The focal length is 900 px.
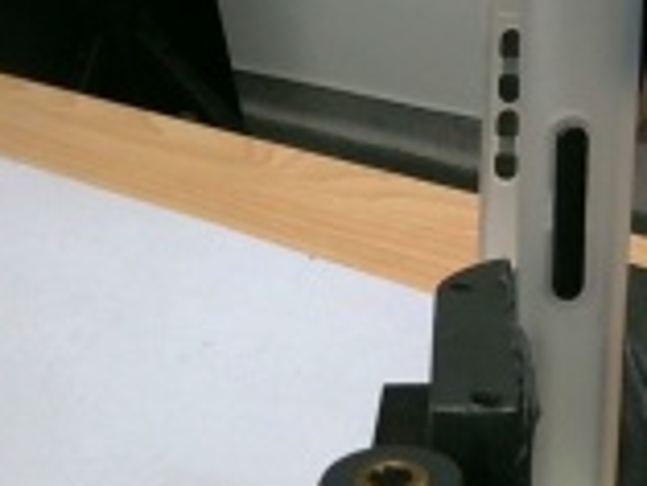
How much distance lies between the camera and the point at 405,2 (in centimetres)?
154.9

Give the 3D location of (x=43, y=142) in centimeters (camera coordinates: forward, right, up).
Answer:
(56.2, -16.0, 5.8)

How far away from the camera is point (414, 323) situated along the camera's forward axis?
332 millimetres

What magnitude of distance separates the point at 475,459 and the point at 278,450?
22.5 cm

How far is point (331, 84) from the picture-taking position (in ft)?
5.825

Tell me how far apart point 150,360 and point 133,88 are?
53.43 inches

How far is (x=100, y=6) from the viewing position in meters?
1.552

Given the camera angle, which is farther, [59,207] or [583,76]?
[59,207]

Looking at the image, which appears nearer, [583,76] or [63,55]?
[583,76]

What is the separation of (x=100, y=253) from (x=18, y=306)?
0.041m

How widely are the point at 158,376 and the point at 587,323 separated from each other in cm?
27.9

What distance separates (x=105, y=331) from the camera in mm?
363

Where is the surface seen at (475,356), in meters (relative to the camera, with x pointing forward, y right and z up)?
(0.082, 0.014, -0.011)

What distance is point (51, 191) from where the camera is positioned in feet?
1.524

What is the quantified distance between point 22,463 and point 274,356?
3.48 inches

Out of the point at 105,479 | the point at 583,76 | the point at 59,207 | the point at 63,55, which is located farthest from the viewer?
the point at 63,55

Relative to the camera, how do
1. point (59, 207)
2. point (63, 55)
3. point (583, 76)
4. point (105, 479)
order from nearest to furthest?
1. point (583, 76)
2. point (105, 479)
3. point (59, 207)
4. point (63, 55)

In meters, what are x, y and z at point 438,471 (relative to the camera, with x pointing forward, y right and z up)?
(0.070, 0.009, -0.018)

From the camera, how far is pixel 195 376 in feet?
1.082

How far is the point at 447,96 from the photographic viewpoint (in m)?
1.612

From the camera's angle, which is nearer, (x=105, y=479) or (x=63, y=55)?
(x=105, y=479)

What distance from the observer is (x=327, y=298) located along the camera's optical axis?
0.355 metres
